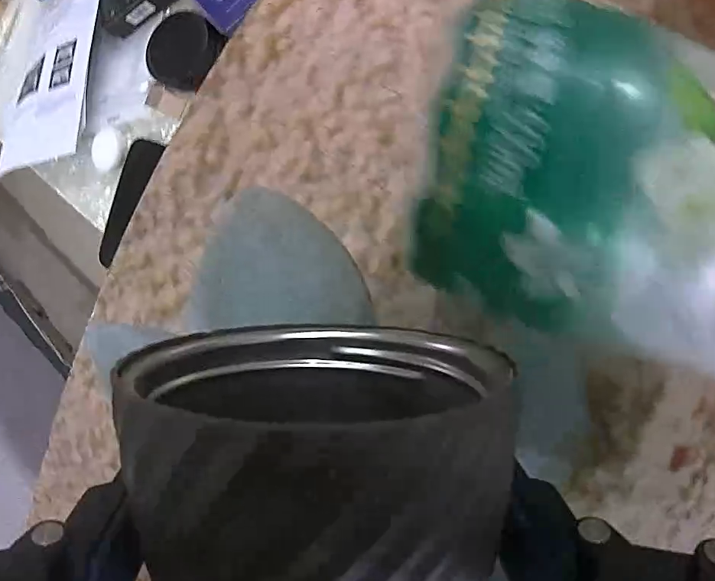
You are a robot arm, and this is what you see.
Which sits closer to the camera, the spot near (320,546) or the point at (167,313), in this frame? Answer: The spot near (320,546)
Calculate the distance from the point at (420,112) to the point at (284,345). No need to be exact. Answer: ~3 inches
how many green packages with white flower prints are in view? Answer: just one
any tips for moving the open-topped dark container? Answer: keep it upright, grip the sides
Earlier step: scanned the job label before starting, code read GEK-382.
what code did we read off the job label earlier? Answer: The job label code was GEK-382.
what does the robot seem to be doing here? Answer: It seems to be moving a dark cup held in its gripper over a speckled countertop.
